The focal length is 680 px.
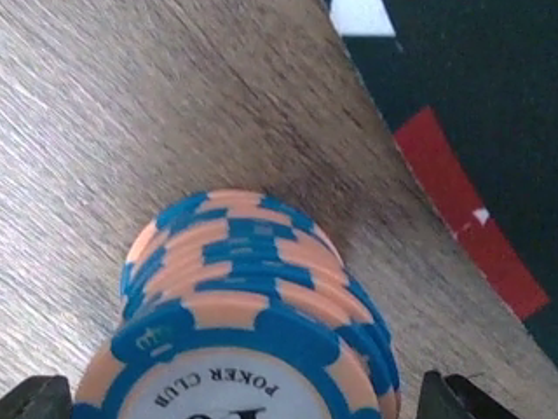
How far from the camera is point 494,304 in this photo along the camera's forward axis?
133mm

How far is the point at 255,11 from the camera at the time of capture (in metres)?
0.114

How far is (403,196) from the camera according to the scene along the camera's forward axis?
12.5 centimetres

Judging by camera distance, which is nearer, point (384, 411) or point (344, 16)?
point (384, 411)

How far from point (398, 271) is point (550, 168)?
0.032 meters

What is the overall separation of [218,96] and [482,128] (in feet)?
0.150

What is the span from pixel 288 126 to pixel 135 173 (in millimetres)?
29

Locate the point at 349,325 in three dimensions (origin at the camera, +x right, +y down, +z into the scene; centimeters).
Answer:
(0.9, 1.4, 8.6)

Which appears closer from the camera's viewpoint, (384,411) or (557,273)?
(384,411)

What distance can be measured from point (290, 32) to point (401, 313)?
0.057m

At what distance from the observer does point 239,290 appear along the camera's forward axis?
84mm

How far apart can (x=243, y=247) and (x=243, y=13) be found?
4.3 cm

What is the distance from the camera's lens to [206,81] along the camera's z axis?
117 mm

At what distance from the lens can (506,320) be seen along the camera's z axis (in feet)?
0.439

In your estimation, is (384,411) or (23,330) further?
(23,330)

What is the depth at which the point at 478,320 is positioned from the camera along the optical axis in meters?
0.134

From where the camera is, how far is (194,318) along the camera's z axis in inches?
3.23

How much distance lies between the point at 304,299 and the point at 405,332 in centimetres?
5.4

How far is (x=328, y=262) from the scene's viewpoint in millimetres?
99

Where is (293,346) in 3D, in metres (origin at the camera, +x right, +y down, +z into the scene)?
(0.002, 0.016, 0.083)

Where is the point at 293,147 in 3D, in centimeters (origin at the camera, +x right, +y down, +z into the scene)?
(0.3, -1.1, 12.1)
